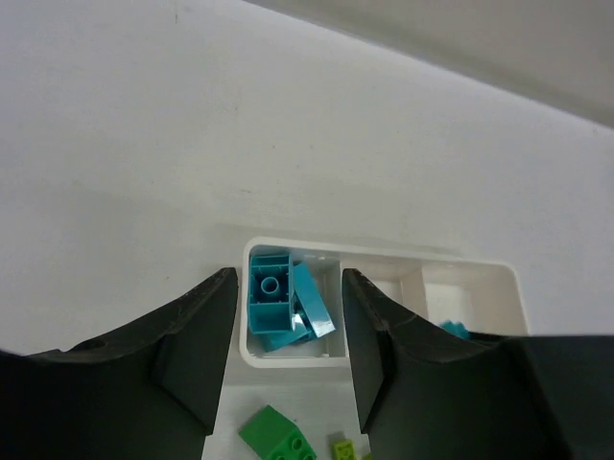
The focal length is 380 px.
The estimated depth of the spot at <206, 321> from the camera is 106 millimetres.
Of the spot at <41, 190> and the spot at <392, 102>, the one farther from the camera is the spot at <392, 102>.
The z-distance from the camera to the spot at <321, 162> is 420 millimetres.
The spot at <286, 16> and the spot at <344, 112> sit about 157 millimetres from each other.
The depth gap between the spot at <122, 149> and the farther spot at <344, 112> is 111 millimetres.
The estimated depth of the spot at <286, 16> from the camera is 487 millimetres.
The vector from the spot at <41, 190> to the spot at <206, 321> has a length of 290 millimetres.
